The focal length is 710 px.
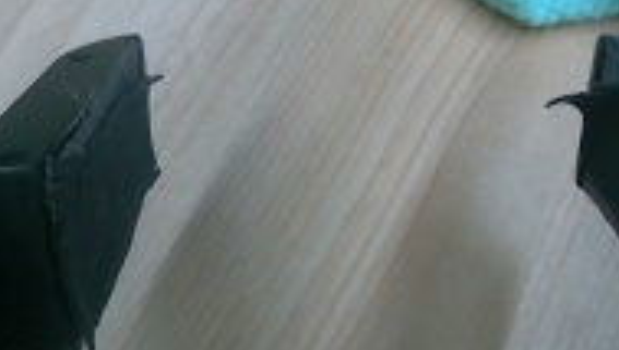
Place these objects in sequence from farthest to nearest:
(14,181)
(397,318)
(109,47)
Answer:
(397,318) > (109,47) > (14,181)

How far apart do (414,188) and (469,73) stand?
2.6 centimetres

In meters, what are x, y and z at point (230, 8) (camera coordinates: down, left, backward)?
(-0.032, 0.015, -0.134)

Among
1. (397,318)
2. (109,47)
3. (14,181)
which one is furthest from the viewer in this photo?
(397,318)

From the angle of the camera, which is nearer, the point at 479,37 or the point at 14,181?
the point at 14,181

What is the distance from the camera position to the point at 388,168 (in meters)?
0.125

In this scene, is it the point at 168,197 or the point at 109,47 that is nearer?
the point at 109,47

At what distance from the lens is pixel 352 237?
121 millimetres

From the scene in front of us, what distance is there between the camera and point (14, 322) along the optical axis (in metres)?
0.073

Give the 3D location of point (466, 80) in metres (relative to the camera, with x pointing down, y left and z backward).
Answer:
(-0.018, -0.030, -0.132)

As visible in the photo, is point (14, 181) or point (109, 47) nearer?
point (14, 181)

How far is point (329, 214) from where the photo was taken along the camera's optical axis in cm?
12.2

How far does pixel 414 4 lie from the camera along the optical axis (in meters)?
0.137

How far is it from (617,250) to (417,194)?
0.035m

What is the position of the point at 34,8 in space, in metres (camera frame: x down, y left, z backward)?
(-0.032, 0.052, -0.132)

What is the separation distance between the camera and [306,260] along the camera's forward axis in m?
0.119

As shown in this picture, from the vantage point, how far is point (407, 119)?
12.9cm

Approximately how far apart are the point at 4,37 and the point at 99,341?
5.8cm

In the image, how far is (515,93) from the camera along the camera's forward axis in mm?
132

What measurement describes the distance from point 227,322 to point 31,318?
4.6 cm

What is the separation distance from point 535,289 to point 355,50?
2.08 inches

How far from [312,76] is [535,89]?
0.042 meters

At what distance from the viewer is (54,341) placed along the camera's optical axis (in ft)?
0.240
